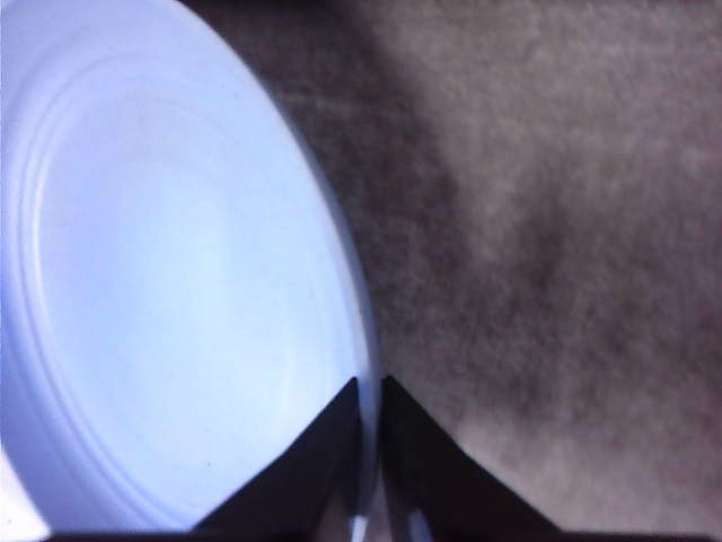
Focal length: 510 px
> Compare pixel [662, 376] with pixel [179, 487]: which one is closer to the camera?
Pixel [662, 376].
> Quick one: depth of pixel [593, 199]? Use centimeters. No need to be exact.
10 centimeters.
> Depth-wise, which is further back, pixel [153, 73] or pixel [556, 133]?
Pixel [153, 73].
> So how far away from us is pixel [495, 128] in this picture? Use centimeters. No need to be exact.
11 centimeters.
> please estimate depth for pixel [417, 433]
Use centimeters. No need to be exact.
9 centimeters.
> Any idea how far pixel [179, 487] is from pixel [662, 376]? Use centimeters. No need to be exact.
15 centimeters.
